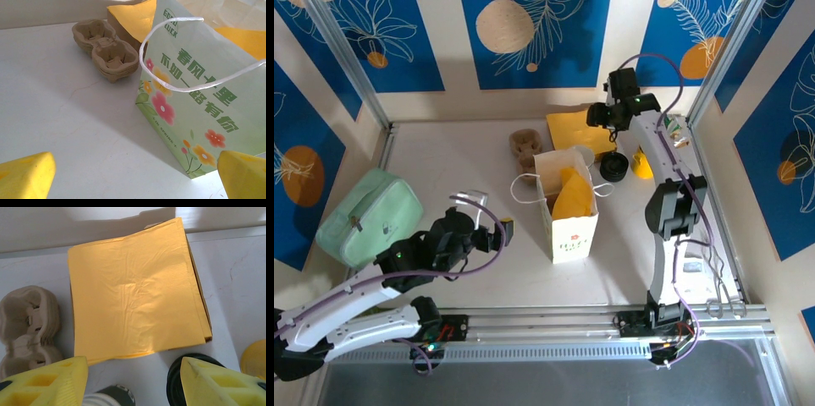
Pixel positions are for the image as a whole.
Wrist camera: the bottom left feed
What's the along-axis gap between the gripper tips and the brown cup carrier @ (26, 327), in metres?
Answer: 0.197 m
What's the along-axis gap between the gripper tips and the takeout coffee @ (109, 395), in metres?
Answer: 0.062 m
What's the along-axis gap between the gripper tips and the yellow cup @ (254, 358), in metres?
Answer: 0.106 m
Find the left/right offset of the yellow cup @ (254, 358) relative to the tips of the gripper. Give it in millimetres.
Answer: 173 mm right
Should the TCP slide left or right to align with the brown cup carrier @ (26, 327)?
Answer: left
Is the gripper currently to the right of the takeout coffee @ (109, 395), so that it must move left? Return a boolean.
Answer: true
